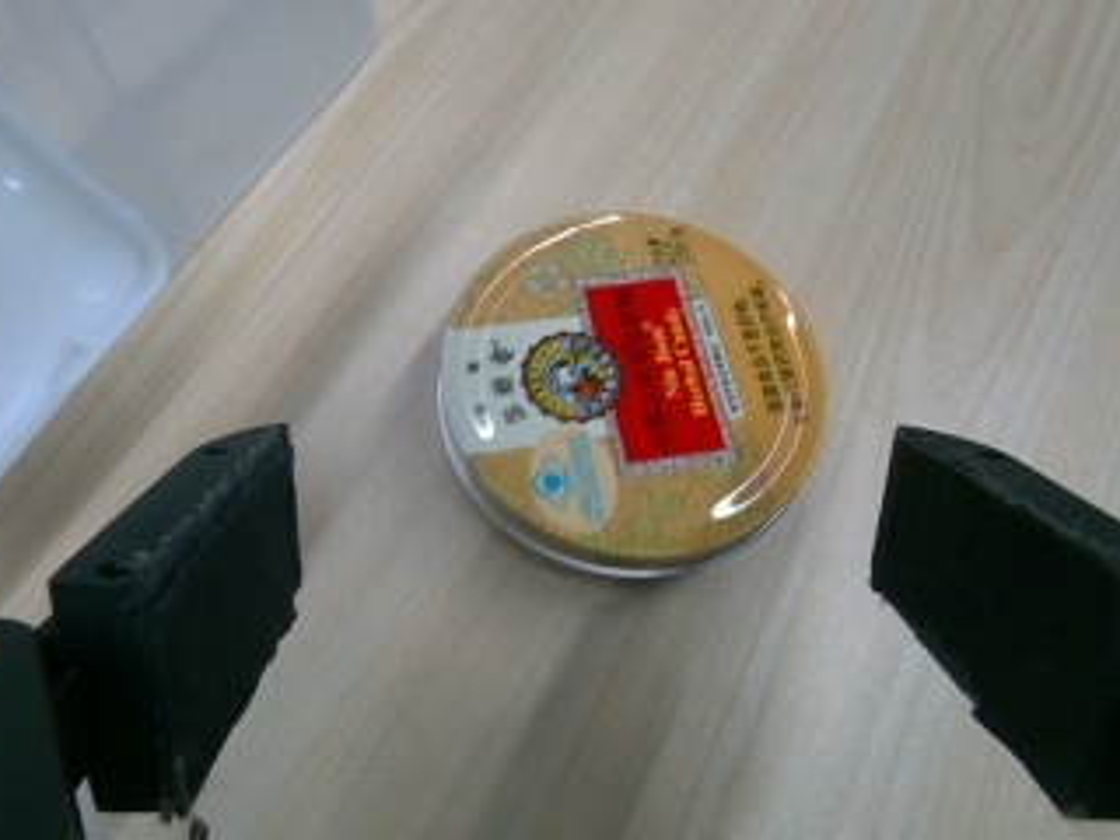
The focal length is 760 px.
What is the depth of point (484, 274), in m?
0.144
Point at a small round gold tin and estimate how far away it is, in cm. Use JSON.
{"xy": [631, 386], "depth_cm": 13.6}
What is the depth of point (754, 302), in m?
0.145
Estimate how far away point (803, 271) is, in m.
0.178
